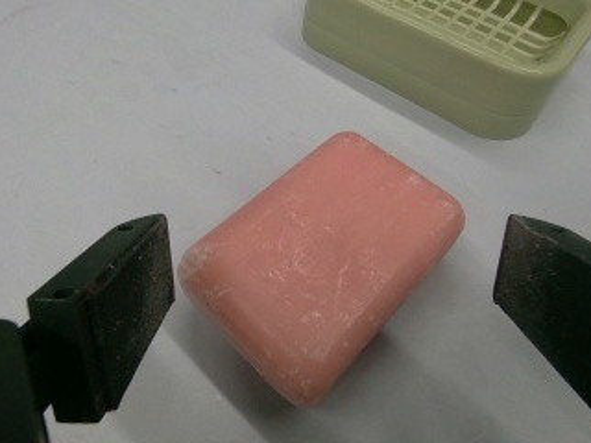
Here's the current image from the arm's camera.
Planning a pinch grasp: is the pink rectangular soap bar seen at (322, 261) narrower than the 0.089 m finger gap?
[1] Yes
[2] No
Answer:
1
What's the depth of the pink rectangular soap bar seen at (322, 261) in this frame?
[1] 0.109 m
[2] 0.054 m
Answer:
1
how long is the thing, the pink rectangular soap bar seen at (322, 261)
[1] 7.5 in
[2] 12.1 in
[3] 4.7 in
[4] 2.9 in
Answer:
4
